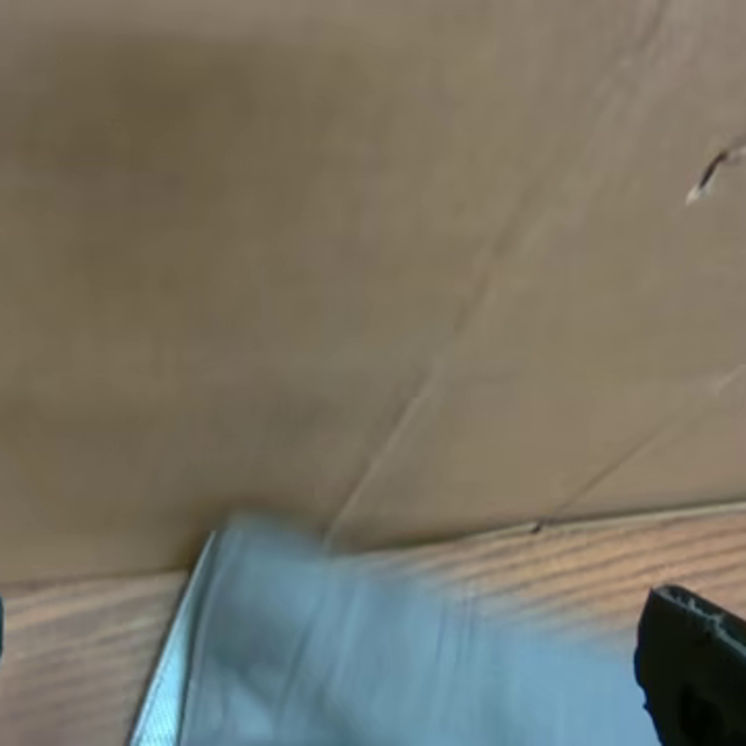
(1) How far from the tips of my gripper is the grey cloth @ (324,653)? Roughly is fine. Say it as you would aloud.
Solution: two hundred thirty-two millimetres
